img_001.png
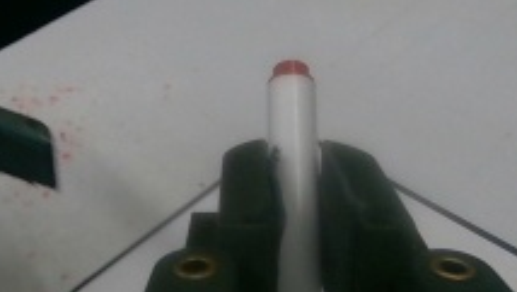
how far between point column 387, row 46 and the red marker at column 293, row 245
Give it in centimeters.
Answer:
28.0
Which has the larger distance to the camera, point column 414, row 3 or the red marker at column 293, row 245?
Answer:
point column 414, row 3
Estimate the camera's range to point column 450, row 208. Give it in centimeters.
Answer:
24.1
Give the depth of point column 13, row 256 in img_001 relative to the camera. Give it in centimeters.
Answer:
27.5
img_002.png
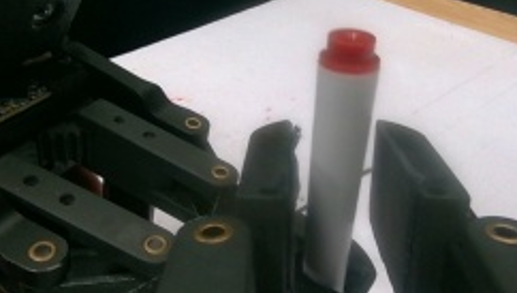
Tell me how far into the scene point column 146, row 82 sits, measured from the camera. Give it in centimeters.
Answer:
14.6
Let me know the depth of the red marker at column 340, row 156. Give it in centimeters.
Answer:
8.4
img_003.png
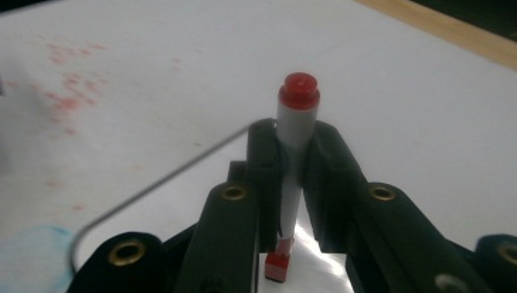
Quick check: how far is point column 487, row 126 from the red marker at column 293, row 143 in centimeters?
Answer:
22.5
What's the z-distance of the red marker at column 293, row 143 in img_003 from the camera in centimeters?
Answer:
9.1
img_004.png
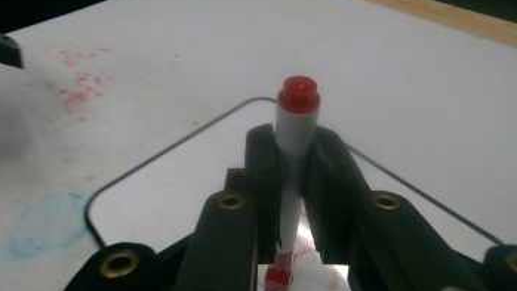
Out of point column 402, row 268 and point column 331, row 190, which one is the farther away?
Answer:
point column 331, row 190
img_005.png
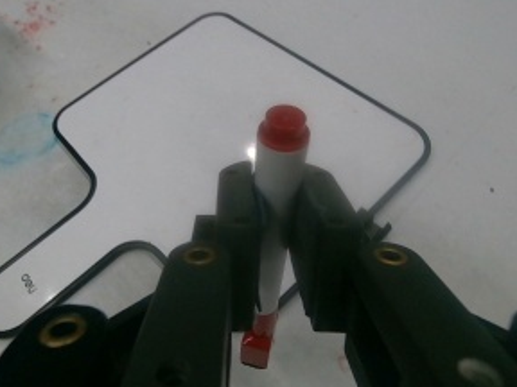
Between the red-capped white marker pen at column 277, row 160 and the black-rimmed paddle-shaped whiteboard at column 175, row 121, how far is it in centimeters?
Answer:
18.2
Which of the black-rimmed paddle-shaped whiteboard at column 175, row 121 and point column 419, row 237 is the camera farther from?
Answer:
black-rimmed paddle-shaped whiteboard at column 175, row 121
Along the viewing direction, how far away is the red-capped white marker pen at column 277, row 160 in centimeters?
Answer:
8.6
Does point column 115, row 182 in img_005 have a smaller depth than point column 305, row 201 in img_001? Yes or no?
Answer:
No
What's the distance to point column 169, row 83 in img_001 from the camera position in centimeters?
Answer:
36.9
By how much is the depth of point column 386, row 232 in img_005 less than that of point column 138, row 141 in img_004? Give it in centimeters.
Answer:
3.7
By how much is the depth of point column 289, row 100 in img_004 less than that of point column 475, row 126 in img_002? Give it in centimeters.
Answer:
23.6
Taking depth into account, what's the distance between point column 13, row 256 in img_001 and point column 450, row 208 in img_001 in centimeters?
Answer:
22.3
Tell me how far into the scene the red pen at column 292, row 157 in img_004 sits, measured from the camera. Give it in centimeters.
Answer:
9.2
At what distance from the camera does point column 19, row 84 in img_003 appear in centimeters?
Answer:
26.0
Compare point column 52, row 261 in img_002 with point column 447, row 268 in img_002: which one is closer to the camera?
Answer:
point column 447, row 268 in img_002
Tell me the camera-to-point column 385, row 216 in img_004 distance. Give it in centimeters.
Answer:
6.6
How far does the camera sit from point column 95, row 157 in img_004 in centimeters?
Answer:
23.5
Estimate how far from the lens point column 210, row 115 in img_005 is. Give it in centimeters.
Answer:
25.4
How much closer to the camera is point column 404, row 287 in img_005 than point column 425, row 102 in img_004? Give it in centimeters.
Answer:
19.2
